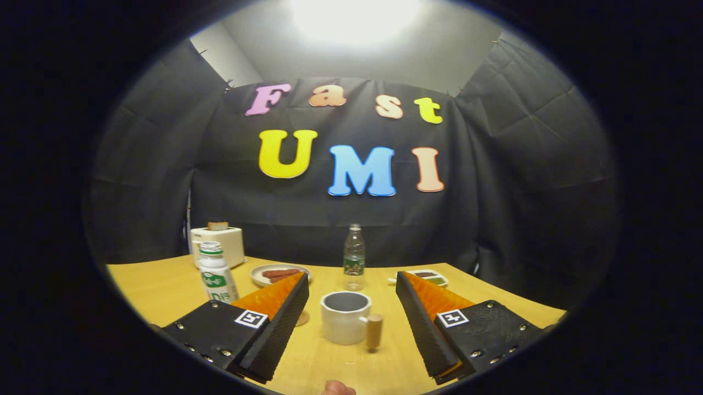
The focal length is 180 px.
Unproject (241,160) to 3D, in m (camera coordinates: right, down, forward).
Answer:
(-0.641, -0.281, 0.826)

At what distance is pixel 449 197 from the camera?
0.927 m

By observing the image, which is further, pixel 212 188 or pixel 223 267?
pixel 212 188

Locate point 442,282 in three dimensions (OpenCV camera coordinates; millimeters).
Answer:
(265, 281, 468)

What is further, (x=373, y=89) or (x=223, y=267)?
(x=373, y=89)

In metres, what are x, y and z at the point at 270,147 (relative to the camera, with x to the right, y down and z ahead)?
(-0.470, -0.352, 0.851)

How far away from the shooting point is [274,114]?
0.864 meters

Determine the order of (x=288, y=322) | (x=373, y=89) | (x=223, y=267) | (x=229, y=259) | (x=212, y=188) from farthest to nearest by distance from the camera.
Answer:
(x=373, y=89)
(x=212, y=188)
(x=229, y=259)
(x=223, y=267)
(x=288, y=322)

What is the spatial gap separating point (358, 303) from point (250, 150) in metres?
0.987

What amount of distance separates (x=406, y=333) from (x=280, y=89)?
1.460 meters

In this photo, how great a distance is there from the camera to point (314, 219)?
0.853 m

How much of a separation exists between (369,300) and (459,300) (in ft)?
0.665

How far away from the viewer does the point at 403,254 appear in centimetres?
87.8

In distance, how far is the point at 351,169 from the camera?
89.1 cm

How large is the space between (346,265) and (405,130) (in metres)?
0.880

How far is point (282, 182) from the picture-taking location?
850 millimetres

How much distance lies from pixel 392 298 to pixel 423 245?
1.775ft

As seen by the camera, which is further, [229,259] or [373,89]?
[373,89]

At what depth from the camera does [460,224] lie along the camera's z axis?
2.967ft

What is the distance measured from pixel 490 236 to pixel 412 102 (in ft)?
3.487

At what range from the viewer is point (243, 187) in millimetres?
822

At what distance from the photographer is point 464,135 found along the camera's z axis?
934 mm

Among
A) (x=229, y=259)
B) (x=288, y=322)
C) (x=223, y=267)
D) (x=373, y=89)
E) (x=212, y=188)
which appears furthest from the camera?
(x=373, y=89)
